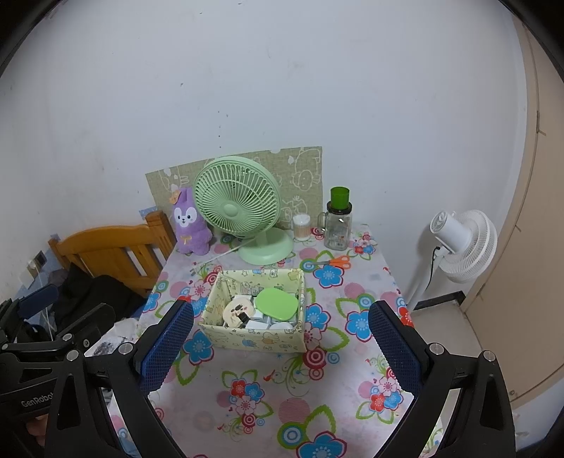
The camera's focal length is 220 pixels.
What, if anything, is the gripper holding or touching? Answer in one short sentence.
The gripper is not holding or touching anything.

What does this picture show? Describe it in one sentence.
A robot gripper with blue-padded fingers is open in front of a table with a floral cloth, on which sit a green fan, a purple bunny-like figure, a jar with a green lid and an open box of items, with a white fan standing to the right.

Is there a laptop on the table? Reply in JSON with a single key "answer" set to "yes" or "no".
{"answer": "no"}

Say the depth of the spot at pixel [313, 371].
366 mm or so.

